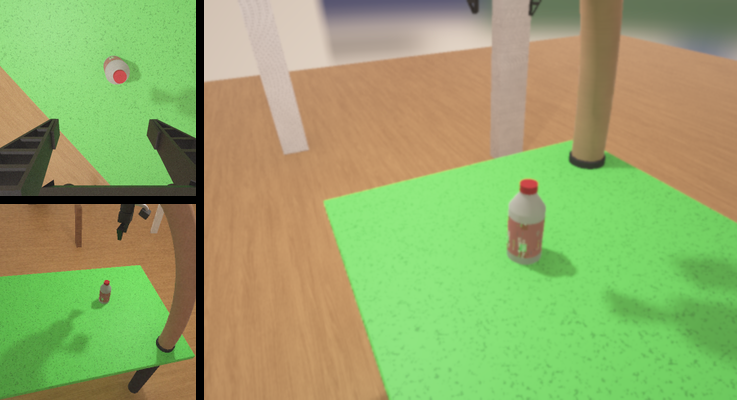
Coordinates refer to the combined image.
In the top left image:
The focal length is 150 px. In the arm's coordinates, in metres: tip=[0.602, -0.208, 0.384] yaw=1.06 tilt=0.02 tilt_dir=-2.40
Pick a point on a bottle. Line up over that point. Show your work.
Bottle: at (116, 70)
Where the gripper would land: (96, 58)
Gap right in the picture ≈ 0.044 m
Gap up in the picture ≈ -0.011 m
Picture right, in the arm's axes = (cos(yaw), sin(yaw)) = (cos(1.06), sin(1.06)) = (0.489, 0.872)
Picture up, in the arm's axes = (-sin(yaw), cos(yaw)) = (-0.872, 0.489)
Move = gap right · picture right + gap up · picture up = 0.044 · (0.489, 0.872) + (-0.011) · (-0.872, 0.489) = (0.031, 0.033) m
Target = tip + move = (0.602, -0.208) + (0.031, 0.033) = (0.633, -0.175) m
Distance to move = √(0.031² + 0.033²) = 0.045 m
Already lined up (within 0.02 m)? 0.045 ≥ 0.02, so no
